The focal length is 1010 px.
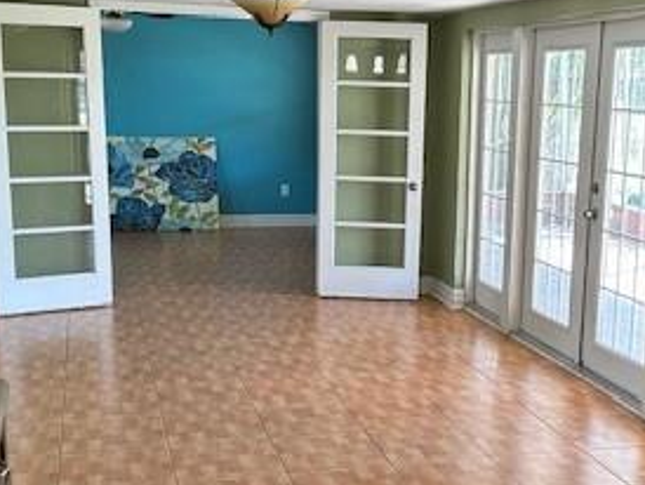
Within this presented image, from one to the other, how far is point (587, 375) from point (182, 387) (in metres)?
2.25

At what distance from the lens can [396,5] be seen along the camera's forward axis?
6967 mm

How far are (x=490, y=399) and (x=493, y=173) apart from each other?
7.11ft

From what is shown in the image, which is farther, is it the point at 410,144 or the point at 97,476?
the point at 410,144

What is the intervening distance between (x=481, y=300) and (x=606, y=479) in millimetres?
3132

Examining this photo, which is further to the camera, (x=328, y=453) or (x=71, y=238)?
(x=71, y=238)

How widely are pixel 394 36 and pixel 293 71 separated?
150 inches

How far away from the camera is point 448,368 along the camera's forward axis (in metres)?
5.83

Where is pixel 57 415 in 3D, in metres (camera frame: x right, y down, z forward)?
(-1.27, 0.83, 4.91)

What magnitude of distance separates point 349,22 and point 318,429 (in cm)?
358

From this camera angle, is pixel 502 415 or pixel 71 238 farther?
pixel 71 238

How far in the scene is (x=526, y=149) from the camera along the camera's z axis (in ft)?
20.9

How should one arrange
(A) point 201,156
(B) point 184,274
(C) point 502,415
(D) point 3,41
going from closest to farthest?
(C) point 502,415
(D) point 3,41
(B) point 184,274
(A) point 201,156

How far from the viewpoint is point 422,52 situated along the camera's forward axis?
734 centimetres

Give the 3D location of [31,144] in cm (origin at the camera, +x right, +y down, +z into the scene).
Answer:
(-199, -66, 714)

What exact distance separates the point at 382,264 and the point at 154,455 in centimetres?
374

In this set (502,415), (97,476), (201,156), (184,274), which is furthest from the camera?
(201,156)

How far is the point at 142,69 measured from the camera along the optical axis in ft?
35.5

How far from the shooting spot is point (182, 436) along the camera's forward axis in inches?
182

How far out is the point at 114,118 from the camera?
10867 mm

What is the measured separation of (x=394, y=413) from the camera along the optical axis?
197 inches

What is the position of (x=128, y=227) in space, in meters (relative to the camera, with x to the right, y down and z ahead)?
(-2.04, -0.15, 10.89)

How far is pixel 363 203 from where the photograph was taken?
781 cm
